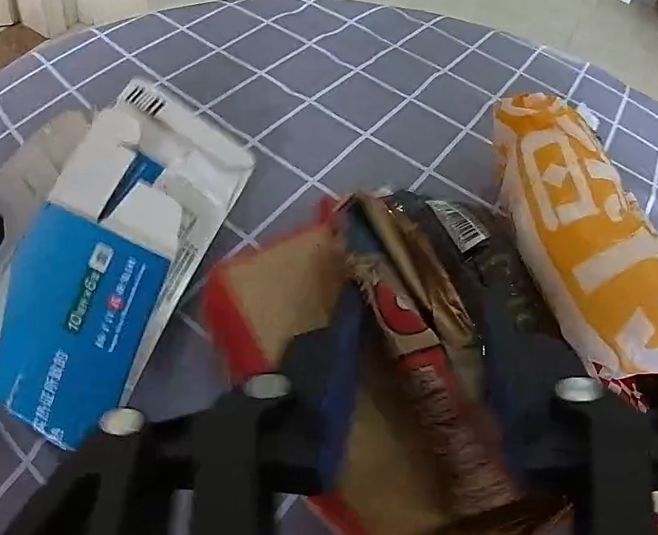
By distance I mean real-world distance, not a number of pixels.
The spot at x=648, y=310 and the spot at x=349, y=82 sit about 0.168 m from each other.
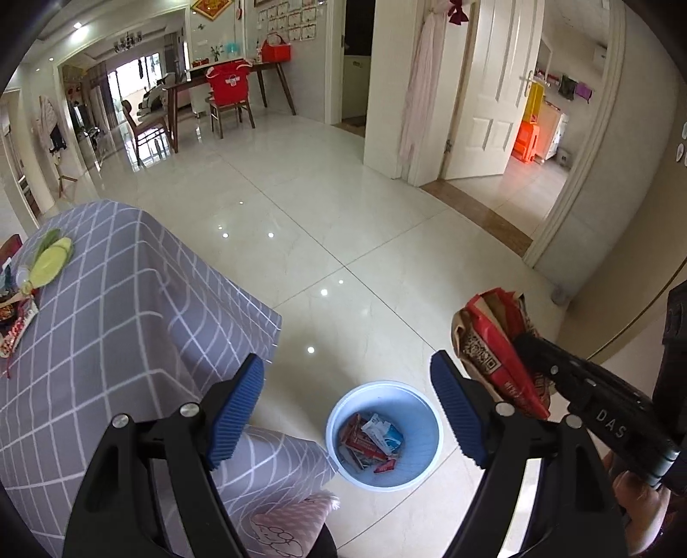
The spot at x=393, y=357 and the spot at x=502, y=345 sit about 0.722 m from each other.
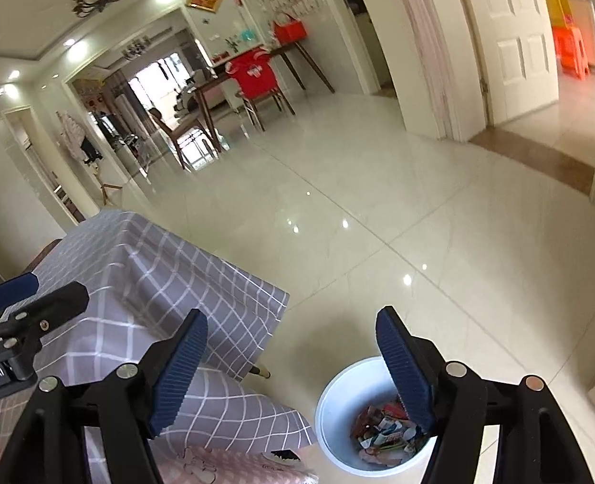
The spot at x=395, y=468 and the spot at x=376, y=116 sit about 2.110 m from each other.
